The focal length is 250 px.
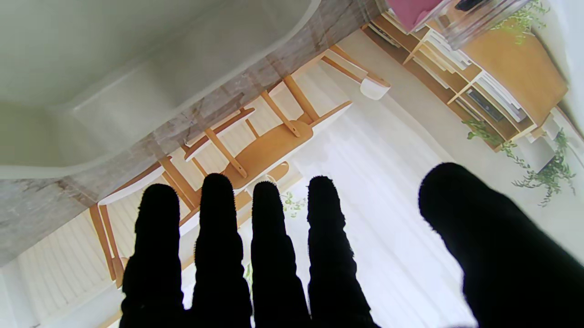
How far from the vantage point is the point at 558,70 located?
491mm

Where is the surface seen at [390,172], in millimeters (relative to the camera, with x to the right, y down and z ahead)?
(177, 12, 421)

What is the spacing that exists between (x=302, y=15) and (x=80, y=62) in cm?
15.5

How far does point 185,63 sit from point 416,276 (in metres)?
0.418

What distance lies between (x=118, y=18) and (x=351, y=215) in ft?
1.215

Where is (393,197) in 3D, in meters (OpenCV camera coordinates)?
(0.178, 0.052, 0.410)

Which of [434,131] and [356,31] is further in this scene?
[356,31]

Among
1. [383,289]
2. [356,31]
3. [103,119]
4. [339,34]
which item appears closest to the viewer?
[103,119]

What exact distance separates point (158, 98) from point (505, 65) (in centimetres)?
60.8

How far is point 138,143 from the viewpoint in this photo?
31.8 centimetres

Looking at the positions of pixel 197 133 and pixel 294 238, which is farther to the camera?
pixel 197 133

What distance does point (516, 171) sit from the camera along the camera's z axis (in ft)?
1.379

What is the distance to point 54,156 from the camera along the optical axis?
0.532ft

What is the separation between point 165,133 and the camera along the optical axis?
0.350 meters

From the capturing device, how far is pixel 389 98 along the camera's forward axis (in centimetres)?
46.4

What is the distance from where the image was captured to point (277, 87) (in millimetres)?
477

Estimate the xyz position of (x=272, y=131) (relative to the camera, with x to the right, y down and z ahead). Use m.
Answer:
(-0.024, -0.062, 0.451)

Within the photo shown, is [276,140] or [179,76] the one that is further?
[276,140]

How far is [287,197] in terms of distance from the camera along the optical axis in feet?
1.359

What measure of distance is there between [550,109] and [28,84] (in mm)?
730

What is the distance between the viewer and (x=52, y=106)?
0.550ft

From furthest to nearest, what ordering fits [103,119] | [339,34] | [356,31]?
[356,31] > [339,34] > [103,119]

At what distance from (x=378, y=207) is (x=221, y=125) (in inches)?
12.16
